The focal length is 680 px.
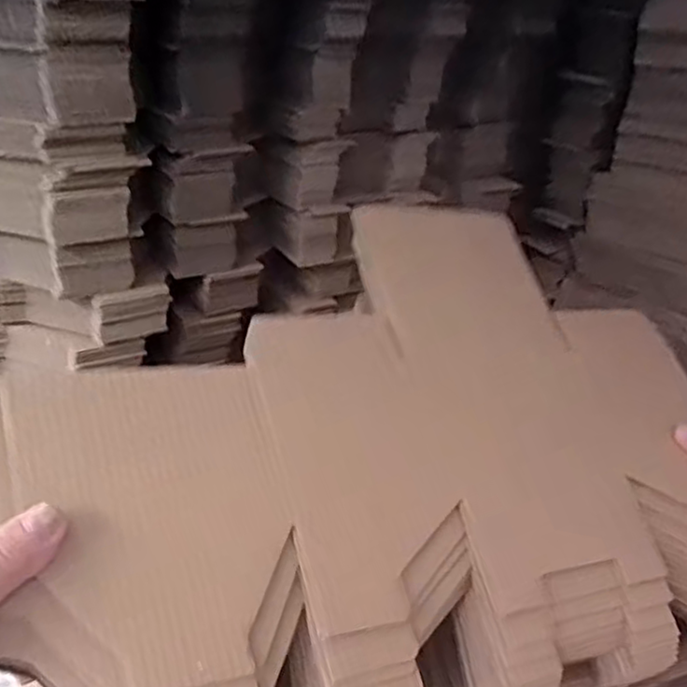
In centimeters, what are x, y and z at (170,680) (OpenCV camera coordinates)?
(-6.9, 13.4, 24.8)

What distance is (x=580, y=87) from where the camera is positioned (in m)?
0.65

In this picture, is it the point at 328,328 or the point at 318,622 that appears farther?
the point at 328,328

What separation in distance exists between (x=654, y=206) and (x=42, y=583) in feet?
1.78

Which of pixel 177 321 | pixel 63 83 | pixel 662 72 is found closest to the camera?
pixel 63 83

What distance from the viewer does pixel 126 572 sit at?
268mm

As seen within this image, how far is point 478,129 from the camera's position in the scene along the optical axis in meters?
0.63

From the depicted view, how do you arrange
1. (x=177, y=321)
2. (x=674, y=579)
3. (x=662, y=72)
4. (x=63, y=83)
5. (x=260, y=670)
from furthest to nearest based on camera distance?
(x=662, y=72) > (x=177, y=321) > (x=63, y=83) > (x=674, y=579) > (x=260, y=670)

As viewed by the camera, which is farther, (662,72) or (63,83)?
(662,72)

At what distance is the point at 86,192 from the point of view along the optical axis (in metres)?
0.46

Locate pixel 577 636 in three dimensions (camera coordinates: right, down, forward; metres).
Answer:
(0.122, 0.153, 0.333)

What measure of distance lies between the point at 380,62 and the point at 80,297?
27.2 cm

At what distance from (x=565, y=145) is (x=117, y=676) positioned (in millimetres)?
589

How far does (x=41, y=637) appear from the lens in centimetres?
24.1

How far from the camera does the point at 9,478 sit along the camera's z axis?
0.27m

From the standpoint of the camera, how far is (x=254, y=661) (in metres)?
0.26

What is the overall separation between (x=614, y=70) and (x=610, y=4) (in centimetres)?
4.8

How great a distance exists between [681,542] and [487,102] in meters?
0.40

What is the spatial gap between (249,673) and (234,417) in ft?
0.40

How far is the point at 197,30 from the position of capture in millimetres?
487

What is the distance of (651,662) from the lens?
1.126ft

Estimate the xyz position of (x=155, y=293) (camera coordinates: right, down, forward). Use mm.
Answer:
(-130, -28, 493)
